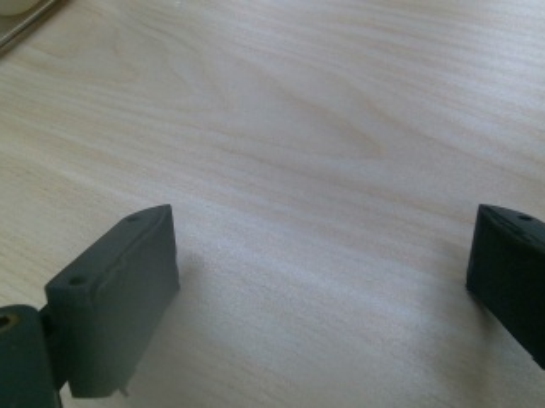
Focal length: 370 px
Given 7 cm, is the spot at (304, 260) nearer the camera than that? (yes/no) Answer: No
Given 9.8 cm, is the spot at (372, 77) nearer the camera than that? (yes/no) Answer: No
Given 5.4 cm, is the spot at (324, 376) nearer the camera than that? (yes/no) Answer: No
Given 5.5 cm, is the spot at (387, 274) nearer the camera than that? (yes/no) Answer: No
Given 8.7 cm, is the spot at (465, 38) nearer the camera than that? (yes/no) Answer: No
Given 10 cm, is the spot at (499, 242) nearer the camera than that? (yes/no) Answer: Yes
